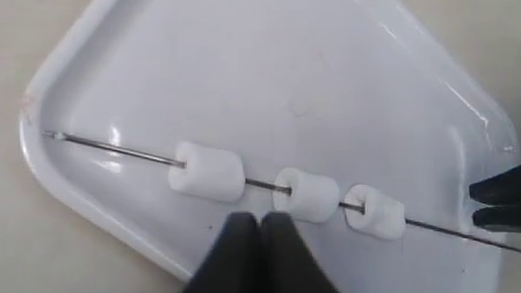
the tray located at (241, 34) from fingertips, gripper axes (meters) = left: 0.008, up: 0.009 and forward: 0.155
